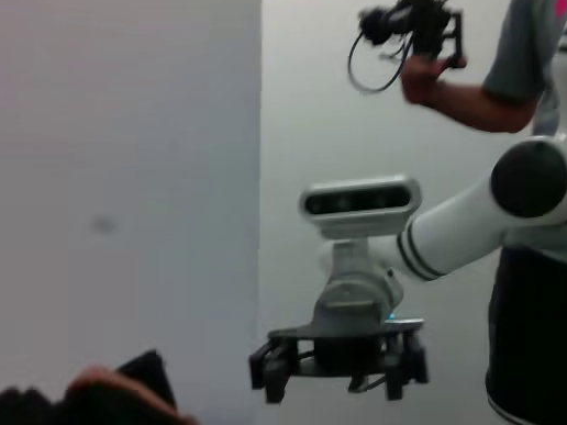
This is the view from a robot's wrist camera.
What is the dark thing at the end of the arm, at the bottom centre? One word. Gripper
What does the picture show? A white robot arm with a dark gripper and a camera bar is in front of a pale wall, with a person at the right holding up a dark device.
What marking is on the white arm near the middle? It has dark stripes running around it.
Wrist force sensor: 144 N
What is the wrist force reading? 144 N
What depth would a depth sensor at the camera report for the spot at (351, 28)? 282 cm.
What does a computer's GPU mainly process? Graphics and images
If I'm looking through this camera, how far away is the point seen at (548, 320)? 120 cm.
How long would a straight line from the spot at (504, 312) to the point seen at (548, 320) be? 9 cm.
